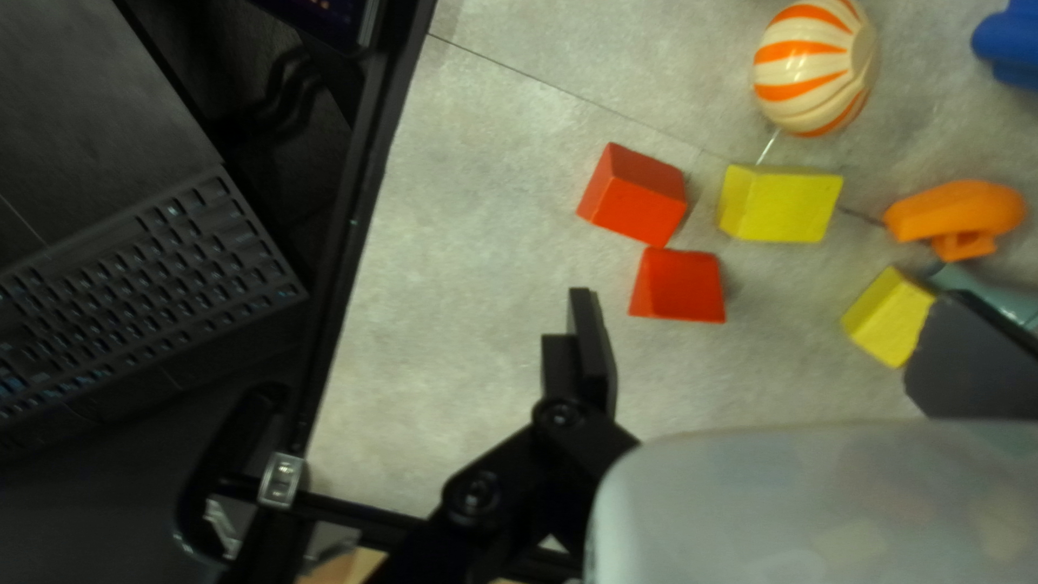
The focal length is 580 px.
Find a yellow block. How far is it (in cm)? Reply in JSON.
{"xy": [776, 203], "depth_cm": 26.1}
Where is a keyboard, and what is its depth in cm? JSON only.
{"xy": [174, 272], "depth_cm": 49.5}
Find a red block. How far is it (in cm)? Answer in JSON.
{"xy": [632, 203], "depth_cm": 26.4}
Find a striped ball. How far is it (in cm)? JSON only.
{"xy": [816, 59], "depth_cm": 21.9}
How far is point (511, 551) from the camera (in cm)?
10.0
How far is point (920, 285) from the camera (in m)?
0.298
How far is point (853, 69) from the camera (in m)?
0.221
